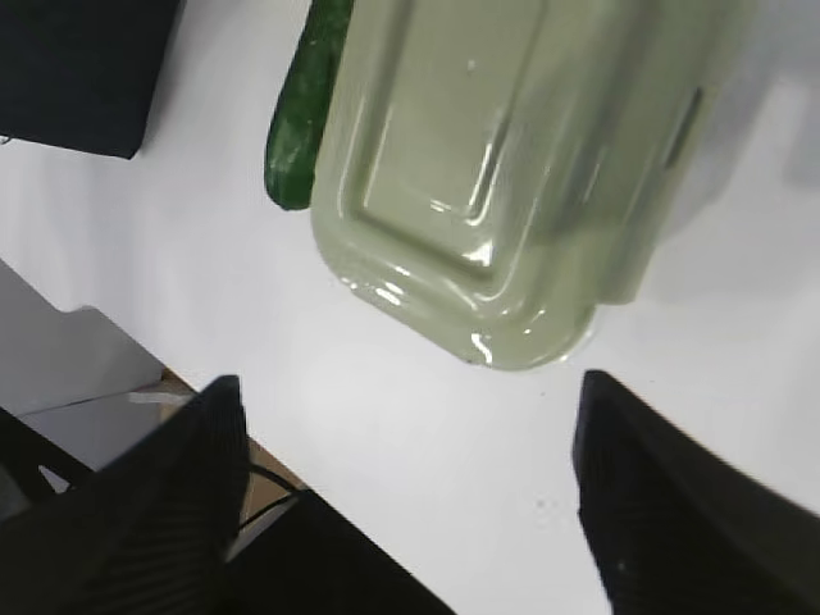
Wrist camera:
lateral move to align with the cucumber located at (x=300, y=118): left: 0.037 metres
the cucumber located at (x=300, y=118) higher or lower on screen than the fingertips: higher
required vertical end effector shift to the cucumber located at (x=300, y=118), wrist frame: up: 0.032 metres
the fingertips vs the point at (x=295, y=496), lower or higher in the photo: higher
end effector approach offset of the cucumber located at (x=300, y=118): 0.142 metres
